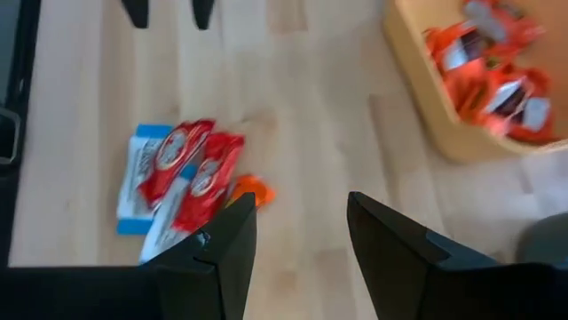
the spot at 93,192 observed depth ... 9.8 inches.
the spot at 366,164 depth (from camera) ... 10.2 inches.
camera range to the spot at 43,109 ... 10.5 inches.
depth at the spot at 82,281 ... 1.4 inches.
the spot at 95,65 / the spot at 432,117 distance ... 12.6 inches.
